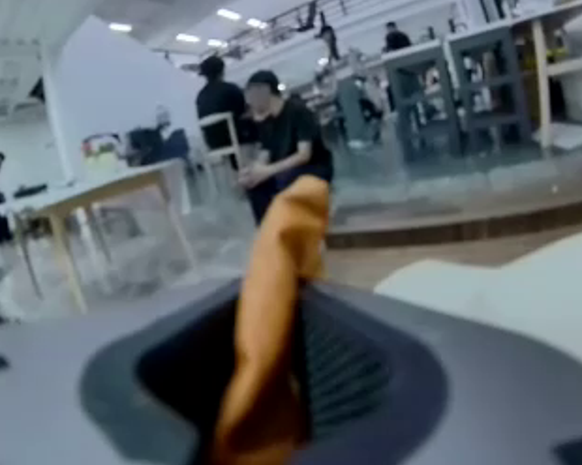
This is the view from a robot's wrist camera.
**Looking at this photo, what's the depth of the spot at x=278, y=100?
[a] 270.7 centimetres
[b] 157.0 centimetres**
[b]

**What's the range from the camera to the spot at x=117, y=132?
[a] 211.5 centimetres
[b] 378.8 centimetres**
[b]

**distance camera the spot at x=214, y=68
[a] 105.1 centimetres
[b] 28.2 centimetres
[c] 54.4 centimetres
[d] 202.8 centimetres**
[d]

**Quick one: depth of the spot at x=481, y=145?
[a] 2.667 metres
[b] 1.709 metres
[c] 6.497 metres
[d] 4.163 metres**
[b]

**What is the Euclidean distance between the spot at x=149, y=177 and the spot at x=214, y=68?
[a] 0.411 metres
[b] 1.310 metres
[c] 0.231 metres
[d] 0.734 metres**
[b]

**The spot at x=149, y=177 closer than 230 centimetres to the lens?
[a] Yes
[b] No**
[a]

